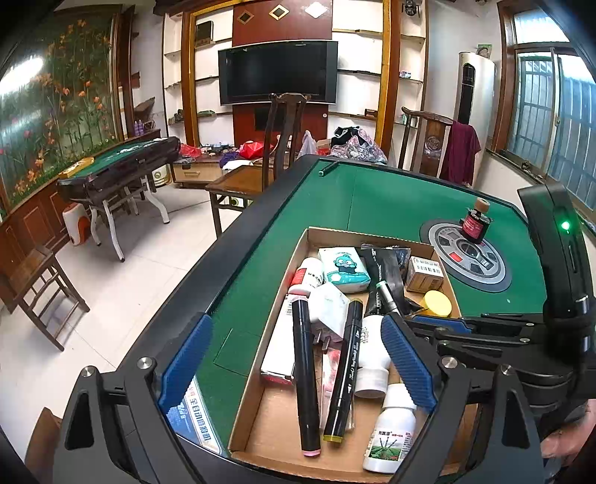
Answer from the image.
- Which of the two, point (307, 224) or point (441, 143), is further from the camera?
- Point (441, 143)
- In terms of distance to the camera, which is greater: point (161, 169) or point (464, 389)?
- Point (161, 169)
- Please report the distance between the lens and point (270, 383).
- 186 mm
